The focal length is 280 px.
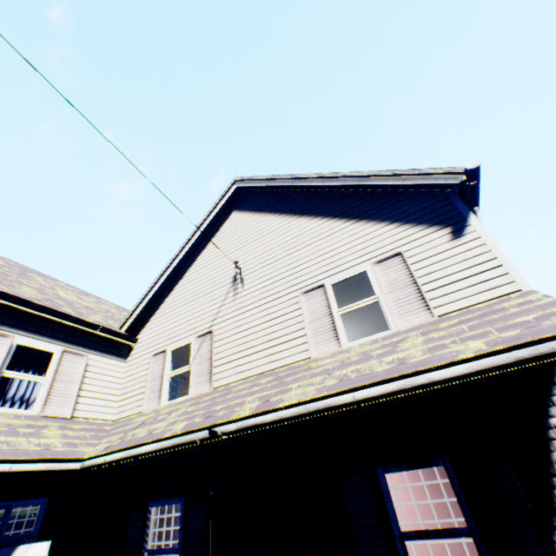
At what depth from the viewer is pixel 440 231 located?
5516 mm

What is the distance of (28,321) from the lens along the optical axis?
7.00 m

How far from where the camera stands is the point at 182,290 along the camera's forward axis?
29.8ft

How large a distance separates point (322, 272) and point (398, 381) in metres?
3.47

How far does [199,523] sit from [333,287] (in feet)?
19.3

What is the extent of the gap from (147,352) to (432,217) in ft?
27.8

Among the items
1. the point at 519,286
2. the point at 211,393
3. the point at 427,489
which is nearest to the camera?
the point at 519,286

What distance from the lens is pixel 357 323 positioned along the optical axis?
387 inches

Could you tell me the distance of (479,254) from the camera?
4.94 m

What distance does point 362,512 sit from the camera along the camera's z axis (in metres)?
4.09

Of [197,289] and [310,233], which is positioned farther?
[197,289]

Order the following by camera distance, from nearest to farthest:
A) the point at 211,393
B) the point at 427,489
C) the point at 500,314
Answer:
the point at 500,314
the point at 211,393
the point at 427,489

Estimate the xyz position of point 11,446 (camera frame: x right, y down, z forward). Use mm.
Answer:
(-4961, 3132, 5180)

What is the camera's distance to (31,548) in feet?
16.4

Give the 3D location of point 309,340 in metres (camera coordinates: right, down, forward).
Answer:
(0.67, 1.31, 5.85)

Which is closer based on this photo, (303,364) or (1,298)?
(303,364)

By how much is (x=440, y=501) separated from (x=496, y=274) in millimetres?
5725

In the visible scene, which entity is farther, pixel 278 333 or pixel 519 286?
pixel 278 333

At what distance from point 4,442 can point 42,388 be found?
5.67 ft

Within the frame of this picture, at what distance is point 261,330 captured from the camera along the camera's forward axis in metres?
6.64

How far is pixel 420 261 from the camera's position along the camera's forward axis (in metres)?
5.44

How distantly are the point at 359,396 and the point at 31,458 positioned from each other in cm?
609

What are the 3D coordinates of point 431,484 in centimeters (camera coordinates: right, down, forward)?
(377, 507, 683)
